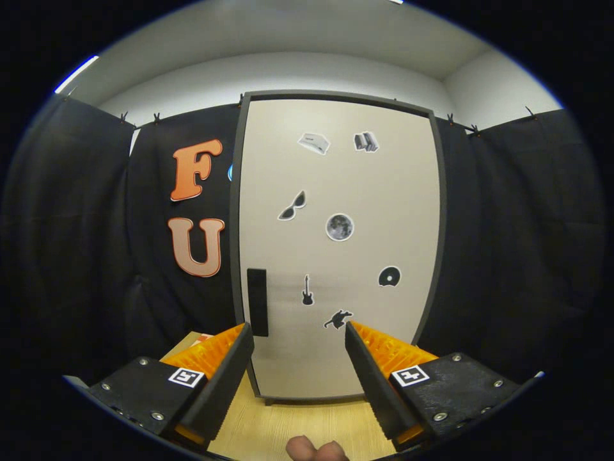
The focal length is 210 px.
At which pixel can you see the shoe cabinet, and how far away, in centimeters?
(338, 250), 32.6 centimeters

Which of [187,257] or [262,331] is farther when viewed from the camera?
[187,257]

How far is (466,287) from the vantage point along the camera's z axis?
2.957ft

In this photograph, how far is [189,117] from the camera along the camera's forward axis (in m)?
0.857

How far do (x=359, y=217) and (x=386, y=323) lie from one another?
23.3cm

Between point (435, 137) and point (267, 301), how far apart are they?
0.473m

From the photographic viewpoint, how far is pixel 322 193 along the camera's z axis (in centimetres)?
31.9

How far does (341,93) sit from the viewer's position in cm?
30.9

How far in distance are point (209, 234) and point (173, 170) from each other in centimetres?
43.5

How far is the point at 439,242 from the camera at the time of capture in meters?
0.331

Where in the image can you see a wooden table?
(297,429)

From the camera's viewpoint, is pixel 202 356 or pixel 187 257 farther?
pixel 187 257

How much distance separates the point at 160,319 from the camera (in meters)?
0.837

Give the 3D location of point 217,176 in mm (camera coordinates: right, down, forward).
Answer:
(-396, -279, 844)

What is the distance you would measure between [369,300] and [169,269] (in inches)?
37.01

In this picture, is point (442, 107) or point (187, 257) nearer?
point (187, 257)

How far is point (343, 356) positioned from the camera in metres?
0.345

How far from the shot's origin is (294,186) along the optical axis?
1.041 feet

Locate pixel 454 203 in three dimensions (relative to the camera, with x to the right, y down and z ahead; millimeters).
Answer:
(783, -175, 909)
